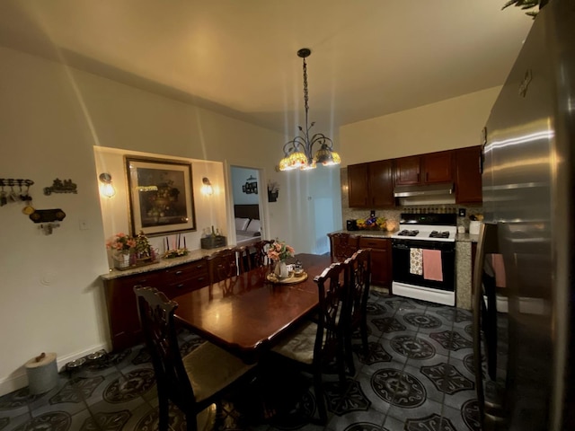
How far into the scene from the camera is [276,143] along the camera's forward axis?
15.1 feet

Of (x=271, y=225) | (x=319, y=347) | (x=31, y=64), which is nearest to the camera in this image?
(x=319, y=347)

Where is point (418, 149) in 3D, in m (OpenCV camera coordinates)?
(1.96, -0.99, 3.68)

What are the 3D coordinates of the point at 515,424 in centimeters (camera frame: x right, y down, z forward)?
(50, 45, 54)

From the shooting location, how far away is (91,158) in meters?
2.45

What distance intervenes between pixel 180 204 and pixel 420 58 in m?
3.31

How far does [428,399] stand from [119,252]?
310cm

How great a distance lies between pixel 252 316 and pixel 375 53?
247 cm

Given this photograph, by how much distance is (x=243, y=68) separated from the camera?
242 centimetres

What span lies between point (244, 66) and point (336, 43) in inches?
34.7

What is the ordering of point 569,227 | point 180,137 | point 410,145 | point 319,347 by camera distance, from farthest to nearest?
point 410,145, point 180,137, point 319,347, point 569,227

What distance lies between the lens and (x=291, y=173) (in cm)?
494

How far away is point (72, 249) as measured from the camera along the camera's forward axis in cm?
233

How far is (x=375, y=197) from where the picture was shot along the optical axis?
13.1 ft

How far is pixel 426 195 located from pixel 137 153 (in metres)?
4.00

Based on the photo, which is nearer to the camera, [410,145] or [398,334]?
[398,334]

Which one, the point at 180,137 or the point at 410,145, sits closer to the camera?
the point at 180,137

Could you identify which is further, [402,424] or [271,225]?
[271,225]

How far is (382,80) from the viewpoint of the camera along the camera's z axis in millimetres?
2789

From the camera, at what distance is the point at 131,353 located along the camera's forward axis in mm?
2492

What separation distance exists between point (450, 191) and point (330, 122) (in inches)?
84.9

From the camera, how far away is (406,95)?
3.22 metres

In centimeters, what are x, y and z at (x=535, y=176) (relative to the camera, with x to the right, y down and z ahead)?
(44, -7, 44)
